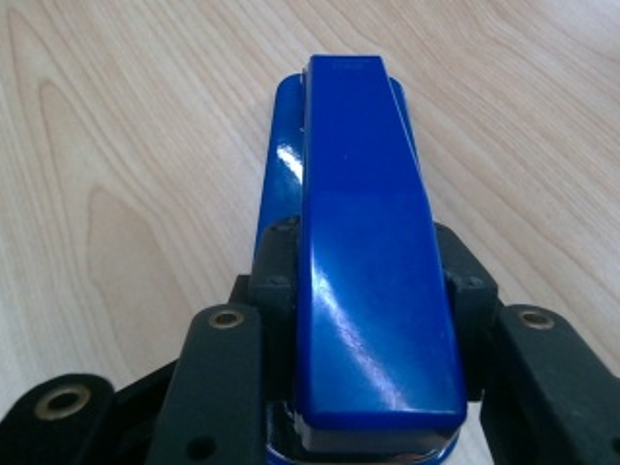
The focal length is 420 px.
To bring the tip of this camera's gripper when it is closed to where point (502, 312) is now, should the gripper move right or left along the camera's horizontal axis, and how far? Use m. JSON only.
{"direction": "right", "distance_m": 0.022}

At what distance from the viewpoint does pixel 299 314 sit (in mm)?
74

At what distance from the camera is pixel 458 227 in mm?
143

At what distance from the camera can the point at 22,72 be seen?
0.172 m

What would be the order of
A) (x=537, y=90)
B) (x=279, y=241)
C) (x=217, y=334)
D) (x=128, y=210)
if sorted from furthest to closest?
(x=537, y=90) → (x=128, y=210) → (x=279, y=241) → (x=217, y=334)

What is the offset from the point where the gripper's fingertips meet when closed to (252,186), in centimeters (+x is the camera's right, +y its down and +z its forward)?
(-3.2, -2.5, 3.7)

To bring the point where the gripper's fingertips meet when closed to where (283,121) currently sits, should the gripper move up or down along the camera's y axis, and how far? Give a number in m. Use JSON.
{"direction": "up", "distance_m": 0.049}

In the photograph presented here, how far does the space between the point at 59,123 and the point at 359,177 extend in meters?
0.130

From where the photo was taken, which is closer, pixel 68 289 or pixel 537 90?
pixel 68 289

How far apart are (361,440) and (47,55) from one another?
0.194 metres

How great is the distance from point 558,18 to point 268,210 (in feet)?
0.571

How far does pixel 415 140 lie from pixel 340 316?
10.7 centimetres

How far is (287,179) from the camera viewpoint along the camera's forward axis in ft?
0.429

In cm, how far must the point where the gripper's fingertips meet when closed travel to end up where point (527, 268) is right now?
6.5

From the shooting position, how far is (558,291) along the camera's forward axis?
133mm

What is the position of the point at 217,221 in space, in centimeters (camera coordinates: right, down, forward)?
(-3.1, -0.4, 14.3)

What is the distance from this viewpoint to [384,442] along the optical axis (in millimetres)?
67

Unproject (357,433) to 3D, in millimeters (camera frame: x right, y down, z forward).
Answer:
(7, 31, 64)

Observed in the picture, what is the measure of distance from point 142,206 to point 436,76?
12.8 centimetres

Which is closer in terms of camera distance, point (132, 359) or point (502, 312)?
point (502, 312)

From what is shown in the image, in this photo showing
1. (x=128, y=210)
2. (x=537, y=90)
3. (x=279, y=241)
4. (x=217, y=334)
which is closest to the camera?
(x=217, y=334)

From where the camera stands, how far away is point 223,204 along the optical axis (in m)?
0.146

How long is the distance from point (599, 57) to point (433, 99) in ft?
0.274

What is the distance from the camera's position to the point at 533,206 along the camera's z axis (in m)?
0.147

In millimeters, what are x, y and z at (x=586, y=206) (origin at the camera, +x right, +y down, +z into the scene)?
(99, -9, 148)

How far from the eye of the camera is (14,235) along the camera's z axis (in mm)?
139

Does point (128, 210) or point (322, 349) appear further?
point (128, 210)
